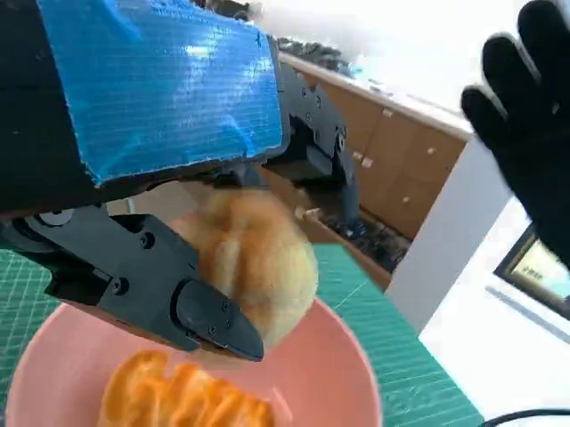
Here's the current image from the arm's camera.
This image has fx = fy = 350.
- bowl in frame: yep
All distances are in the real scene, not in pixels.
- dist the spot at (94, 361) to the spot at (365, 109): 176.5 cm
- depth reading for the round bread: 12.6 cm
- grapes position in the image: not in the image
